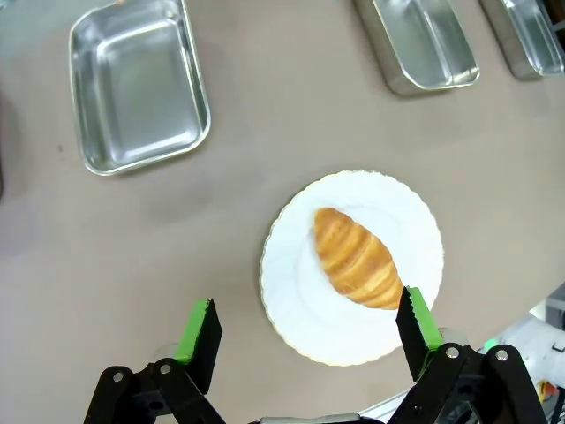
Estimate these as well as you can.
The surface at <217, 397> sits 34 cm from the camera.
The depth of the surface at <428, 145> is 37 cm.
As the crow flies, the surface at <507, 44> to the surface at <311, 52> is 34 cm.
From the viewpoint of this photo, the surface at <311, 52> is 34 cm away.
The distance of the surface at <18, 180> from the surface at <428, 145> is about 51 cm.
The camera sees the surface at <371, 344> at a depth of 35 cm.
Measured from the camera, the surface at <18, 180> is 28 cm away.
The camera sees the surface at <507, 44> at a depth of 37 cm.
